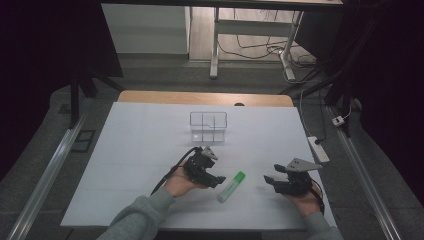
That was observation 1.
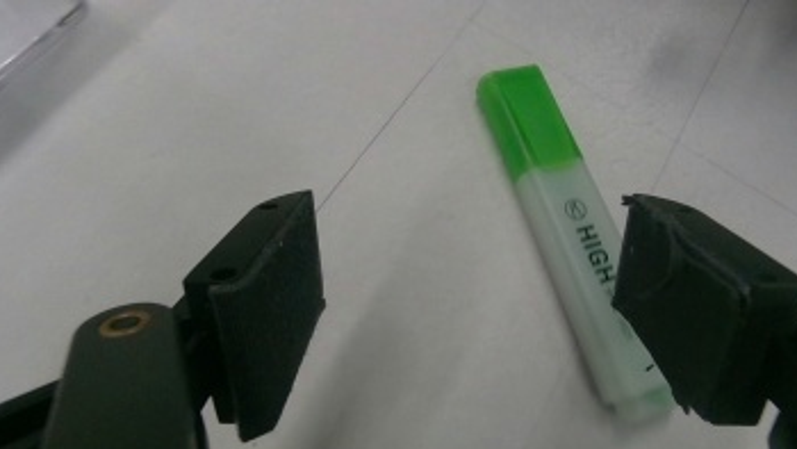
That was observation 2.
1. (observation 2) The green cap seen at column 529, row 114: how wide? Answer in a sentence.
The green cap seen at column 529, row 114 has a width of 23mm.
